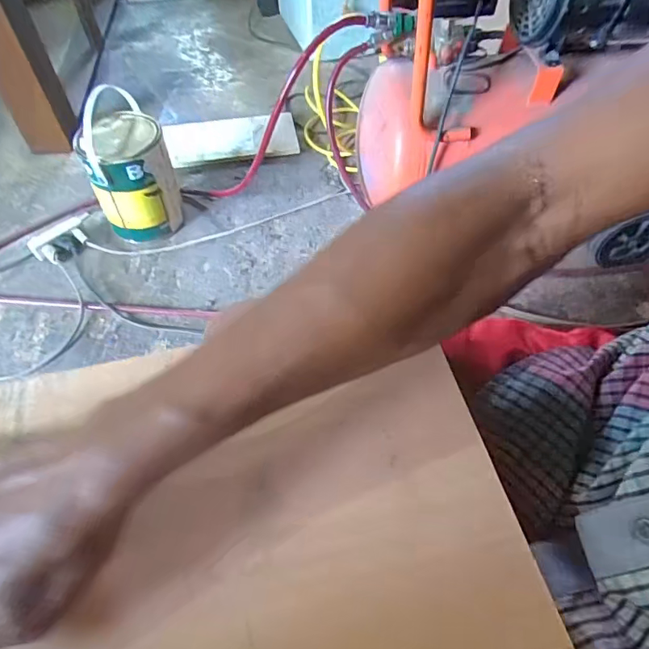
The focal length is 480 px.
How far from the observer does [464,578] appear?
0.759 feet

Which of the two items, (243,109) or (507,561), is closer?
(507,561)

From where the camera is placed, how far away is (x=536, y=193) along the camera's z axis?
0.20 m

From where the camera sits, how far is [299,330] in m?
0.20

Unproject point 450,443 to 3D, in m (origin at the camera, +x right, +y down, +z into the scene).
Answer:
(0.070, 0.066, 0.268)

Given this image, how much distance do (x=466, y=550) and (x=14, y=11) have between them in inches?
50.65

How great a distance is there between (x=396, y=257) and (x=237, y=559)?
16.3 cm

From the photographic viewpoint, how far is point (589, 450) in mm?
322

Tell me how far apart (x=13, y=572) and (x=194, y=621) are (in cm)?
8.0

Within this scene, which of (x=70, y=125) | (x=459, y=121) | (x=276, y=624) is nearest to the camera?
(x=276, y=624)

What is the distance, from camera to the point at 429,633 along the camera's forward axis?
219 millimetres

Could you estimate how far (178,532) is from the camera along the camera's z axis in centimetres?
23.8

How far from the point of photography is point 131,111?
940mm

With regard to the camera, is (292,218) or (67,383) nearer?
(67,383)

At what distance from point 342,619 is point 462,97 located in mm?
779

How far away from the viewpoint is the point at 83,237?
40.03 inches

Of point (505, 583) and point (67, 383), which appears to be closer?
point (505, 583)

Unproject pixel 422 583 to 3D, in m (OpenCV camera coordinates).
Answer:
(0.047, 0.124, 0.230)

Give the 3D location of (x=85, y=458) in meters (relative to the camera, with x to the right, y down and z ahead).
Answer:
(-0.098, 0.055, 0.197)

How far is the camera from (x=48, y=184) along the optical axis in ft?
3.73

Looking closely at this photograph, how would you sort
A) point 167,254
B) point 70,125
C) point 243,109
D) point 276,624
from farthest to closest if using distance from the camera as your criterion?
point 243,109
point 70,125
point 167,254
point 276,624

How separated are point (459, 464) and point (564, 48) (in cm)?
77.7

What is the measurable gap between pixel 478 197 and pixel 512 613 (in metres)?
0.19
